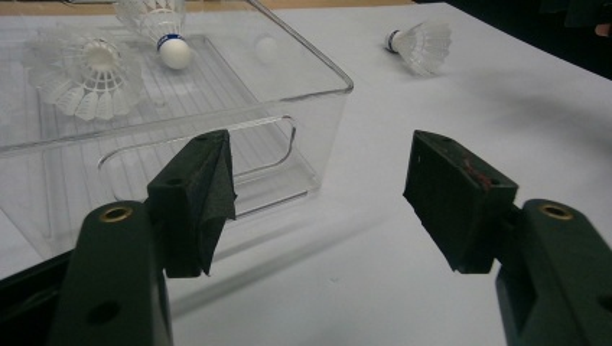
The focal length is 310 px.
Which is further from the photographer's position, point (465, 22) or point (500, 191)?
point (465, 22)

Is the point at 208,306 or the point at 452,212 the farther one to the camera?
the point at 208,306

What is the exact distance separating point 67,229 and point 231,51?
237mm

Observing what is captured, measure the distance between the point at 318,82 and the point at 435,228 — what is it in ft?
0.408

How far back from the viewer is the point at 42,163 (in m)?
0.102

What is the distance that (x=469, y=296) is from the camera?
0.174 meters

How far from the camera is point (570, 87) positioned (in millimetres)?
436

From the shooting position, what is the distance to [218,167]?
0.311 ft

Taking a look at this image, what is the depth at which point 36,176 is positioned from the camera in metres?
0.105

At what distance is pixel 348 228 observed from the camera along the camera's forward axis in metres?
0.193

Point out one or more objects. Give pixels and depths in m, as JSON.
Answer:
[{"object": "box", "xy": [318, 94], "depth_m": 0.150}]

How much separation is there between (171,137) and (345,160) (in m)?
0.143

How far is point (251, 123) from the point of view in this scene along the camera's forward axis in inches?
5.52

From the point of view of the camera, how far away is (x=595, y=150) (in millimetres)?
320

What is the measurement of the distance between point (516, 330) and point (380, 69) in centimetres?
34.3

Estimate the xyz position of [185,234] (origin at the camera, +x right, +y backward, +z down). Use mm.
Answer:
(-30, -77, 15)

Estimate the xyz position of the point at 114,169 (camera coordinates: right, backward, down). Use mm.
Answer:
(-73, -118, -2)

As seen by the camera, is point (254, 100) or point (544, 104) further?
point (544, 104)
